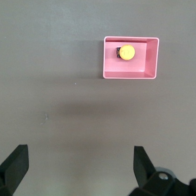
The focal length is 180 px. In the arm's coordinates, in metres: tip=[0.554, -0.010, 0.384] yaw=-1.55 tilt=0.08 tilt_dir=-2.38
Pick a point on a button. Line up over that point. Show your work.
Button: at (127, 52)
Spot straight below the gripper: (82, 82)
Gap right in the picture: about 0.114 m
Gap up in the picture: about 0.088 m
Picture right, in the arm's axes = (cos(yaw), sin(yaw)) = (cos(-1.55), sin(-1.55)) = (0.021, -1.000)
Picture up, in the arm's axes = (-sin(yaw), cos(yaw)) = (1.000, 0.021)
Move = gap right * picture right + gap up * picture up = 0.114 * (0.021, -1.000) + 0.088 * (1.000, 0.021) = (0.090, -0.112) m
New position = tip + move = (0.554, -0.010) + (0.090, -0.112) = (0.644, -0.122) m
Distance to move = sqrt(0.090^2 + (-0.112)^2) = 0.144 m
Lined up before moving (within 0.02 m)? 0.144 >= 0.02, so no
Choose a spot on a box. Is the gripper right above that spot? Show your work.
Box: at (153, 63)
Spot straight below the gripper: (82, 82)
Gap right in the picture: about 0.196 m
Gap up in the picture: about 0.057 m
Picture right, in the arm's axes = (cos(yaw), sin(yaw)) = (cos(-1.55), sin(-1.55)) = (0.021, -1.000)
Picture up, in the arm's axes = (-sin(yaw), cos(yaw)) = (1.000, 0.021)
Move = gap right * picture right + gap up * picture up = 0.196 * (0.021, -1.000) + 0.057 * (1.000, 0.021) = (0.061, -0.195) m
New position = tip + move = (0.554, -0.010) + (0.061, -0.195) = (0.615, -0.205) m
Distance to move = sqrt(0.061^2 + (-0.195)^2) = 0.204 m
Lined up (within 0.02 m)? 0.204 >= 0.02, so no
